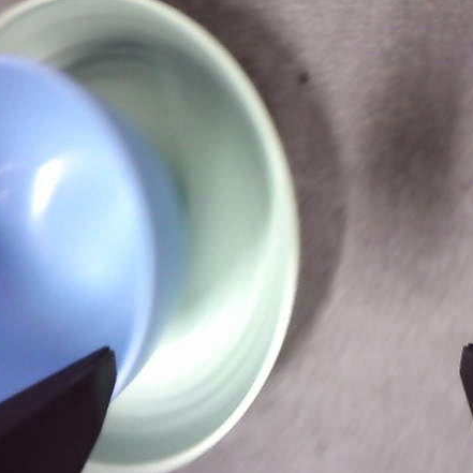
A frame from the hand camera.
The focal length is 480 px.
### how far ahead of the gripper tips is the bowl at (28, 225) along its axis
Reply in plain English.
That'd be 0.121m.

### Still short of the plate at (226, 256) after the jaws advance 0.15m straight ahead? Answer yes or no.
no

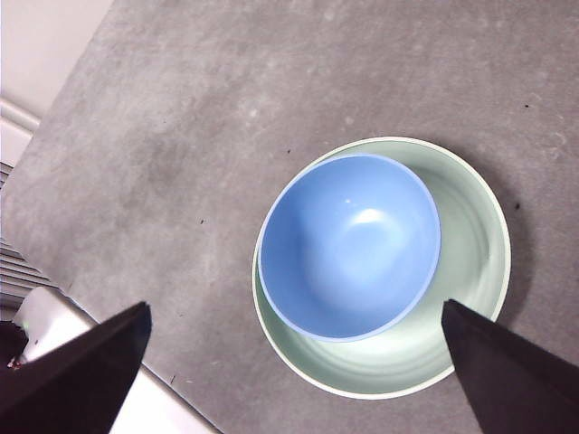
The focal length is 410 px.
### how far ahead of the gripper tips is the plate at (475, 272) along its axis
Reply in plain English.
That'd be 0.151m.

